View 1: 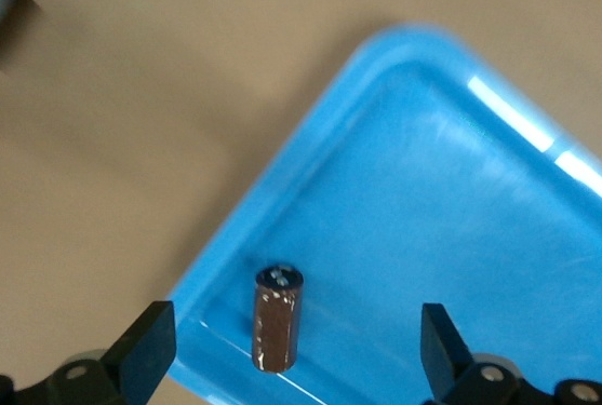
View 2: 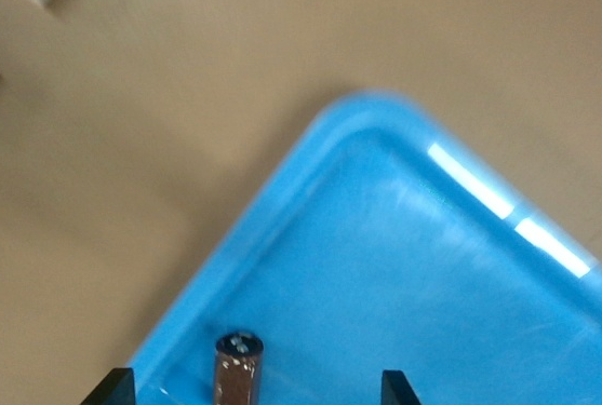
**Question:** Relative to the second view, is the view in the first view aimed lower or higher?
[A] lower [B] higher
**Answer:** [A]

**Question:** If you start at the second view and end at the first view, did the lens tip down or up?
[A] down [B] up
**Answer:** [A]

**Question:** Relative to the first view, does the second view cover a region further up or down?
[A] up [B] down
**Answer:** [A]

